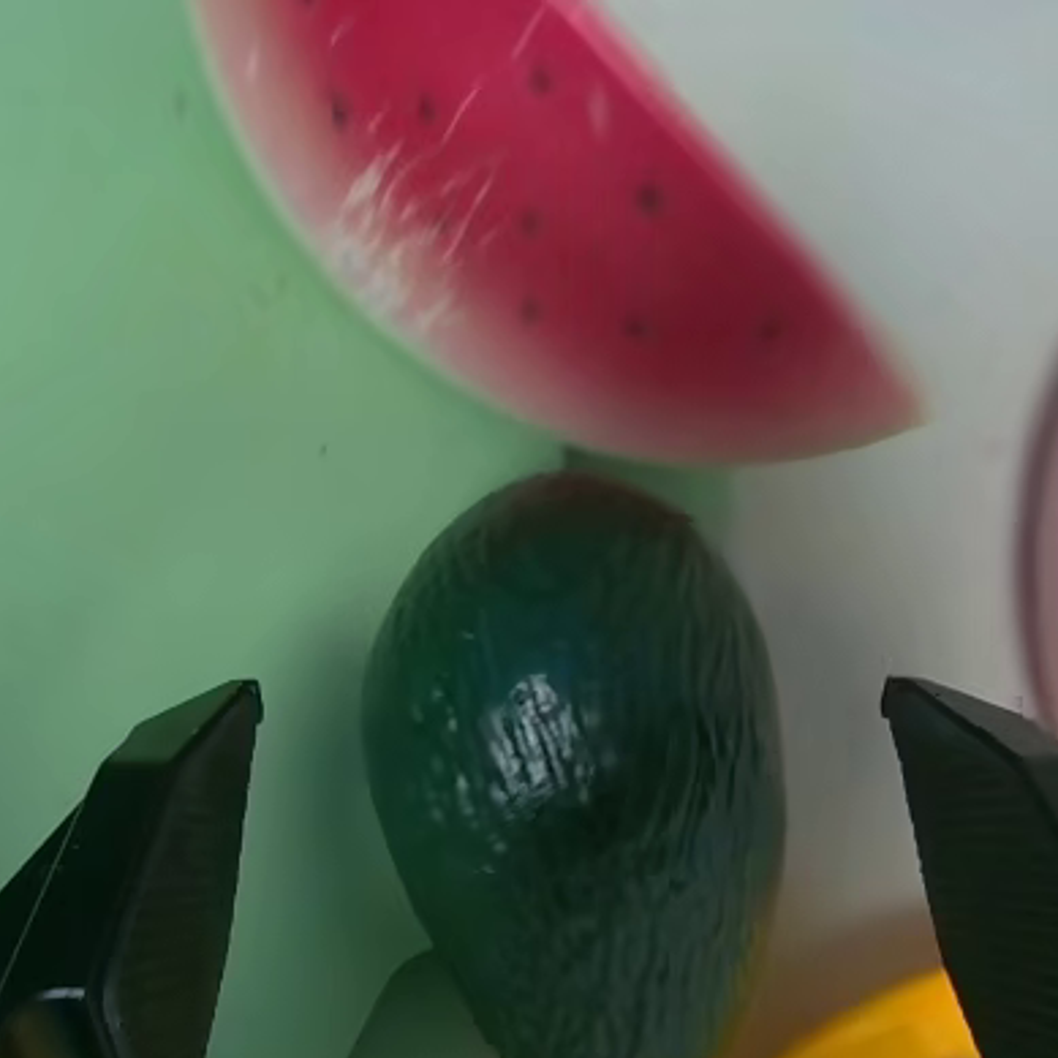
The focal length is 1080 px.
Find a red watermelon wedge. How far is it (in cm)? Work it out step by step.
Pixel: (480, 161)
Edge pixels: (405, 340), (676, 105)
Size in pixels = sqrt((676 - 405)^2 + (340 - 105)^2) = 359 px
True size: about 5.3 cm
Distance from the camera = focal length * true size / size in pixels = 1080 * 5.3 / 359 = 15.9 cm
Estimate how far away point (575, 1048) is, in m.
0.127
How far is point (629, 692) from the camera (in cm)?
12.4
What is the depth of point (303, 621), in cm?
16.8
